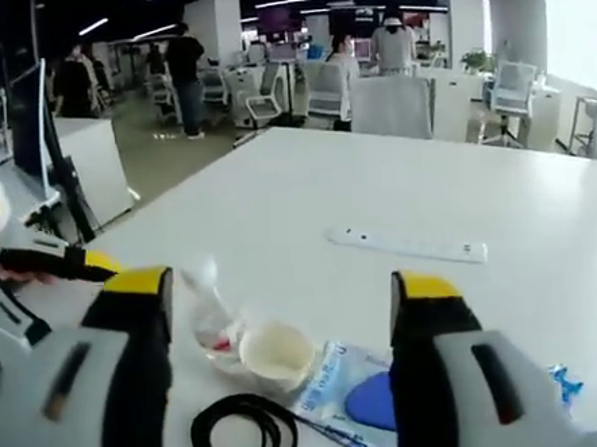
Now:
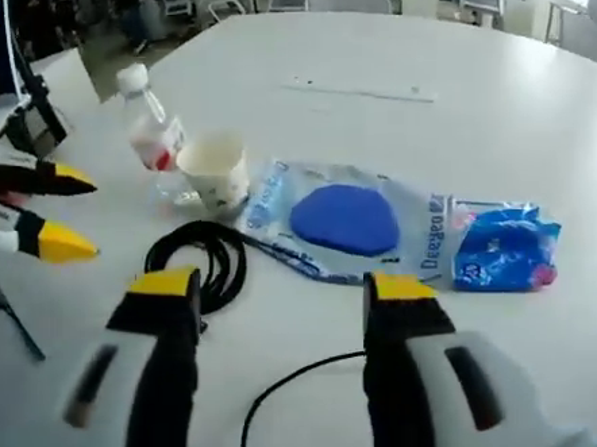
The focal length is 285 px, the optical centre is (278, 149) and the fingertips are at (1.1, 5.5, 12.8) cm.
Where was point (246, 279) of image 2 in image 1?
out of view
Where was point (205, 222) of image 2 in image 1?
[256, 396]
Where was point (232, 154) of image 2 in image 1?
[298, 359]
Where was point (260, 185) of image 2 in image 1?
[318, 372]
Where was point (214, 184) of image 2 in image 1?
[278, 384]
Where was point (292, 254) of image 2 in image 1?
[344, 435]
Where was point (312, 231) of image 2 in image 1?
[364, 414]
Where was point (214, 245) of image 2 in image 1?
[264, 419]
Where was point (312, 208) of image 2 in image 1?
[367, 392]
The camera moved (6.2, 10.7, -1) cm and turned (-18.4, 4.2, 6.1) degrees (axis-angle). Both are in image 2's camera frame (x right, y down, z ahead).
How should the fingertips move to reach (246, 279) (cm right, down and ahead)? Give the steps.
In image 1: out of view, so can't triangulate
Estimated depth ≈ 25.2 cm
Right of the camera ≈ -3.0 cm
Down from the camera ≈ 12.5 cm
Offset = (right, down, depth) - fingertips = (-3.0, 12.5, 25.2) - (1.1, 5.5, 12.8) = (-4.1, 7.0, 12.4) cm
Would the fingertips close on that exact spot? no
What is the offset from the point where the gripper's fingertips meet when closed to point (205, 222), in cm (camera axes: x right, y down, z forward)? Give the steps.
In image 1: (256, 396)
Lens distortion: too large to triangulate
Estimated depth ≈ 30.5 cm
Right of the camera ≈ -8.1 cm
Down from the camera ≈ 8.2 cm
Offset = (right, down, depth) - fingertips = (-8.1, 8.2, 30.5) - (1.1, 5.5, 12.8) = (-9.2, 2.7, 17.7) cm
Would the fingertips close on that exact spot? no
